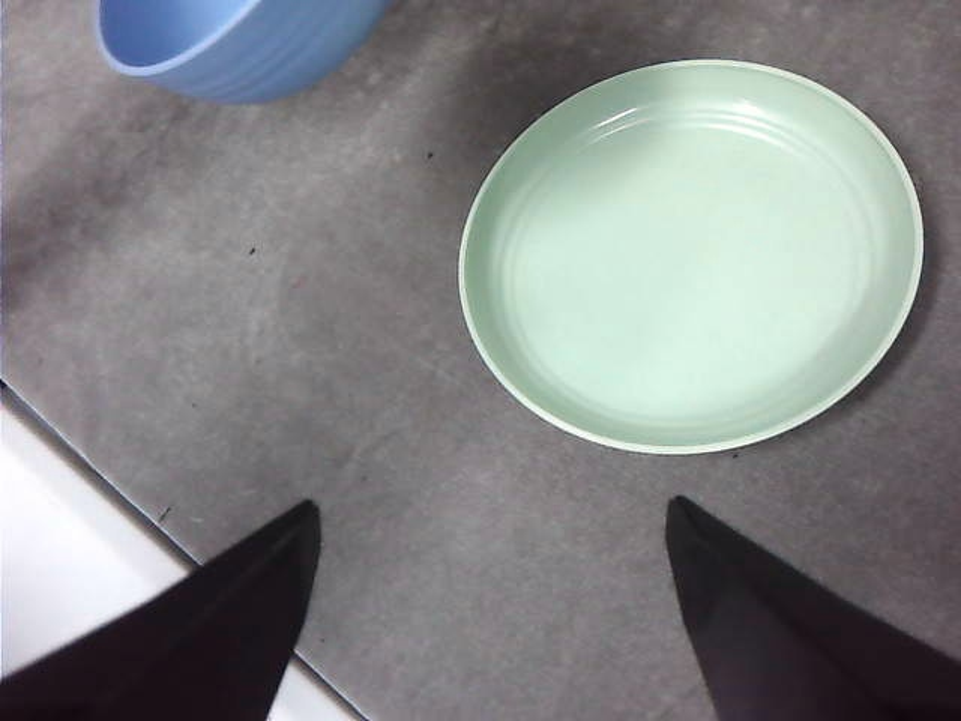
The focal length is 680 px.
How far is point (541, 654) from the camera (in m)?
0.282
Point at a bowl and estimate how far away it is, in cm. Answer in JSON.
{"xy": [225, 45], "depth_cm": 23.7}
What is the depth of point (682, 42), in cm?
37.9
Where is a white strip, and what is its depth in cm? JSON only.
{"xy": [92, 601], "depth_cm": 35.0}
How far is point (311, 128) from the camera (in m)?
0.434
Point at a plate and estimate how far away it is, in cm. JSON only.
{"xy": [691, 256], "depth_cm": 32.6}
